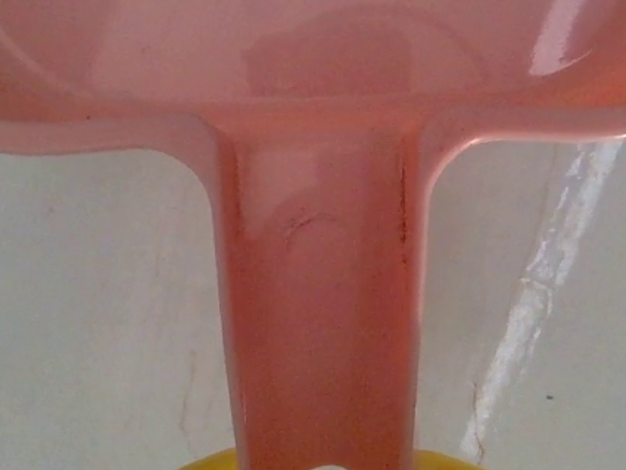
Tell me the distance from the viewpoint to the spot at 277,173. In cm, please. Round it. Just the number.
7

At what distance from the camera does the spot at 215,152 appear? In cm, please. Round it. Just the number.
7

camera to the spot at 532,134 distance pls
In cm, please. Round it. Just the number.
7

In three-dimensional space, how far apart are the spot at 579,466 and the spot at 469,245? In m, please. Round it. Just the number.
0.06

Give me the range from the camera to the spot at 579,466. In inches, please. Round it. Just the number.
5

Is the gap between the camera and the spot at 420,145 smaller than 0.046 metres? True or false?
False

